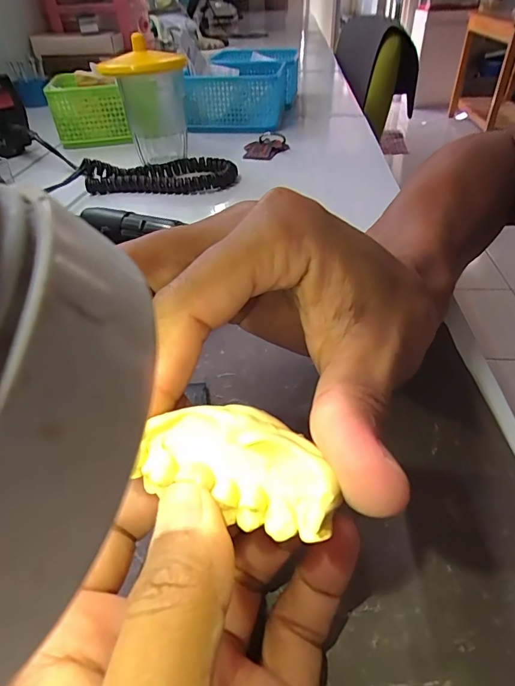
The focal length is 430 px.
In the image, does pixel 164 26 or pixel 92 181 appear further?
pixel 164 26

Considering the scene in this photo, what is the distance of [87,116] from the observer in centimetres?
51.7

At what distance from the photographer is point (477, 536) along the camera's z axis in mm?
151

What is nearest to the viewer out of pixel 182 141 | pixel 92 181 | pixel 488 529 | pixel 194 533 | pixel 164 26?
pixel 194 533

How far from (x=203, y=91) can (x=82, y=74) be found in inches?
6.12

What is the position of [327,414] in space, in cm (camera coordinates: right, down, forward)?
(1.6, 1.6, 9.6)

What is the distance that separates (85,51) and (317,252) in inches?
38.17

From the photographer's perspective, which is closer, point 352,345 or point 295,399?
point 352,345

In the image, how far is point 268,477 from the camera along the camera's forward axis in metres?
0.103

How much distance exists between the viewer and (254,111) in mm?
549

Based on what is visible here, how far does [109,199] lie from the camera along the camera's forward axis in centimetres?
41.5

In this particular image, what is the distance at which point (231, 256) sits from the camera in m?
0.119

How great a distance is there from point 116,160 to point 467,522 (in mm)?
561

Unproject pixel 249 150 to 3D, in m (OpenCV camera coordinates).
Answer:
(-0.009, -0.221, 0.492)

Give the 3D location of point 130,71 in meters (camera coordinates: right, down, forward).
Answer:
(-0.112, -0.241, 0.380)

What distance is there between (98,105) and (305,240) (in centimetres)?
50.9

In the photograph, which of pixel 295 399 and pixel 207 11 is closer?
pixel 295 399

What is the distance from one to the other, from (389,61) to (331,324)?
0.999m

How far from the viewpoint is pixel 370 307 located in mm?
134

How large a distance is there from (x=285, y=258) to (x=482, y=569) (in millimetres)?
121

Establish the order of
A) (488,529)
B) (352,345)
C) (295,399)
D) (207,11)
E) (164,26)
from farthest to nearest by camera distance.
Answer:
1. (207,11)
2. (164,26)
3. (295,399)
4. (488,529)
5. (352,345)

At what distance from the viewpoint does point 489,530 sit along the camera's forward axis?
0.499 ft

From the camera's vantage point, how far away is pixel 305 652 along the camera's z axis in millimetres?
115
